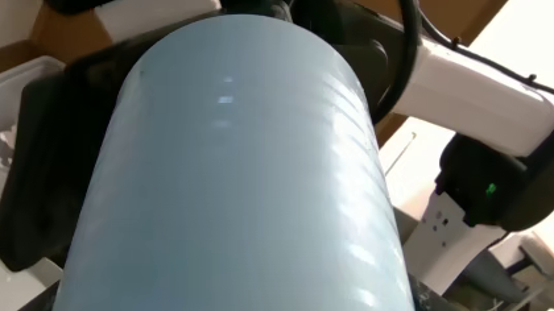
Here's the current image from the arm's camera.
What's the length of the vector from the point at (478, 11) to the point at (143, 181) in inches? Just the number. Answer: 40.3
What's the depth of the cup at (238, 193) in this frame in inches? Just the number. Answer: 2.7
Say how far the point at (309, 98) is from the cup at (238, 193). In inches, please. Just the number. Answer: 1.2
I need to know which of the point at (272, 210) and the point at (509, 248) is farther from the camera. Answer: point at (509, 248)
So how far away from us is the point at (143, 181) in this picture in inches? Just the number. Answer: 2.8
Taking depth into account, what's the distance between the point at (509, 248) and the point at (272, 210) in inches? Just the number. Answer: 133.8
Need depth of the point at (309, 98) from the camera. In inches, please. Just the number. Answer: 3.5
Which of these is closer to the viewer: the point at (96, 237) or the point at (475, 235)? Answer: point at (96, 237)
